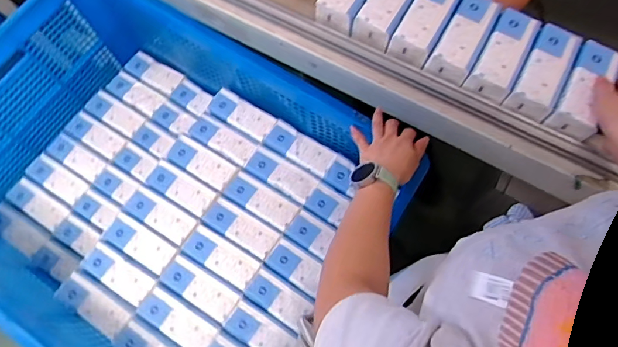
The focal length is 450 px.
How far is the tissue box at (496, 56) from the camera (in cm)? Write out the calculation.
Edge pixels: (523, 13), (482, 96)
Physical span ~ 14.2 cm
Span in the image = sqrt((523 - 482)**2 + (96 - 13)**2) = 93 px
Distance = focal length * physical span / span in the image = 450 * 14.2 / 93 = 68.7 cm
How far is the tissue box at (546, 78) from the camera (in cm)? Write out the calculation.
Edge pixels: (565, 30), (523, 114)
Physical span ~ 14.6 cm
Span in the image = sqrt((565 - 523)**2 + (114 - 30)**2) = 94 px
Distance = focal length * physical span / span in the image = 450 * 14.6 / 94 = 69.9 cm
